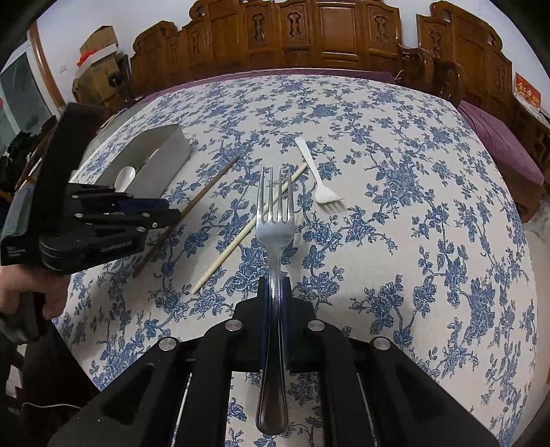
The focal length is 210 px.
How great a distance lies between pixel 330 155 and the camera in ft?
0.863

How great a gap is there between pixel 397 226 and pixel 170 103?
0.733 metres

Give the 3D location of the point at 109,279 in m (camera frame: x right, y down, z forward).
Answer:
(-0.210, 0.061, 0.205)

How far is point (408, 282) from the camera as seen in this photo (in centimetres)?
15.8

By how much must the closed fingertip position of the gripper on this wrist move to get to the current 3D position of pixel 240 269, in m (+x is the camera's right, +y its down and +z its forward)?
(-0.032, -0.003, 0.063)

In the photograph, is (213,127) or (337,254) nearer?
(337,254)

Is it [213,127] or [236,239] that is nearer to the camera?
[236,239]

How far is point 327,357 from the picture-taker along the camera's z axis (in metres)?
0.061

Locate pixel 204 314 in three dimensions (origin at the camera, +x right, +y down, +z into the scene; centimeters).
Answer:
(-6.2, 7.3, 17.1)

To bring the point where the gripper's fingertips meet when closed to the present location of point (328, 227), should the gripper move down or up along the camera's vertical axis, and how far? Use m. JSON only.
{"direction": "up", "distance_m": 0.041}

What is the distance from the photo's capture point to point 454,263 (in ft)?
0.508

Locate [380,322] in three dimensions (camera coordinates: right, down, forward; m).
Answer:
(0.087, 0.073, 0.145)

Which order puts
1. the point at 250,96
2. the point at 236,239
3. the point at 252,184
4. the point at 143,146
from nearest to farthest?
the point at 236,239
the point at 252,184
the point at 143,146
the point at 250,96

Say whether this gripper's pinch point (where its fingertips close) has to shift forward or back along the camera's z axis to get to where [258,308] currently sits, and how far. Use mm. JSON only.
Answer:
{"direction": "back", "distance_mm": 36}

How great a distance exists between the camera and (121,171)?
295 millimetres

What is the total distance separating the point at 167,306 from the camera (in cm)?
17.8

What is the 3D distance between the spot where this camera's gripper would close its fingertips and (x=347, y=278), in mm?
75

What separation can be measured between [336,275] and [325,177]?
0.399 ft

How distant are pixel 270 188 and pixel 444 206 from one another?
21.0 centimetres

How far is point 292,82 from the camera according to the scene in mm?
468

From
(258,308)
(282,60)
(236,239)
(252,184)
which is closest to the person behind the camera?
(258,308)

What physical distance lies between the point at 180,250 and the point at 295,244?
0.123m

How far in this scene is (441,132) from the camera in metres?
0.278

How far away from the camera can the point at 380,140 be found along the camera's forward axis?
273mm

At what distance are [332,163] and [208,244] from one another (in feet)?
0.586

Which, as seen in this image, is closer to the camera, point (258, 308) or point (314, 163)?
point (258, 308)

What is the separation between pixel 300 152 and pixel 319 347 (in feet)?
0.840
